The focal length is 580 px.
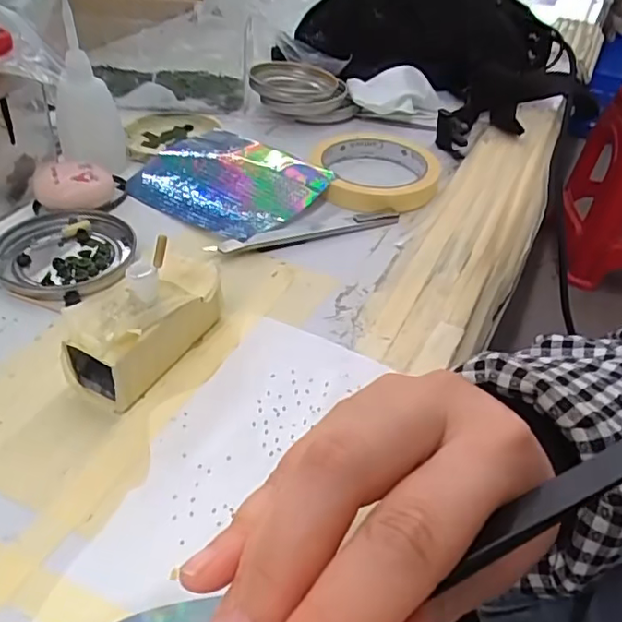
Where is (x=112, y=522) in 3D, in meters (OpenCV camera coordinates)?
(-0.076, 0.081, 0.223)

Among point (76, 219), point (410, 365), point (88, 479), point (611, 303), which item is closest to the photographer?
point (88, 479)

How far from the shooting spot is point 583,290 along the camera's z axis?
1.68 meters

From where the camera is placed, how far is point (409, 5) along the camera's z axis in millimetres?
555

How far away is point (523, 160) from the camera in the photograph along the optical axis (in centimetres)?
47.7

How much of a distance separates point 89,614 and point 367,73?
498 millimetres

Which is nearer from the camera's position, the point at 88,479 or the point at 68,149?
the point at 88,479

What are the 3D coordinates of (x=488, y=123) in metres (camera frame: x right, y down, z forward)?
(0.165, -0.175, 0.540)

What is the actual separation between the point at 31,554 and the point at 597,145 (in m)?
1.88

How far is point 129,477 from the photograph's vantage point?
0.24 meters

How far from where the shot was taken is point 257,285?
1.111ft

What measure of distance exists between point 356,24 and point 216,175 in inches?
12.90

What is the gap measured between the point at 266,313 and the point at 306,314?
2.3cm

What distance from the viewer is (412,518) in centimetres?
12.6

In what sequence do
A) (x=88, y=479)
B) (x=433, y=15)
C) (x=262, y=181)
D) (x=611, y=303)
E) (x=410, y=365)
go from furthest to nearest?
1. (x=611, y=303)
2. (x=433, y=15)
3. (x=262, y=181)
4. (x=410, y=365)
5. (x=88, y=479)

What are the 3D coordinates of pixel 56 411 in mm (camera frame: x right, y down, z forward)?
(-116, 46, 264)

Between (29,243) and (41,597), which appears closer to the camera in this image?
(41,597)

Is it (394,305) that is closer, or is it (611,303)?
(394,305)

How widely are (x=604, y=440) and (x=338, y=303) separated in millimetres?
163

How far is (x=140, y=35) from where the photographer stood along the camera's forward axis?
1.870 ft

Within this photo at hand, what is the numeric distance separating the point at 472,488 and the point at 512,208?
328 millimetres

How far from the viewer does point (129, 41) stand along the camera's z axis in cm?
57.6

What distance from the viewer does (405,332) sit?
31.6cm
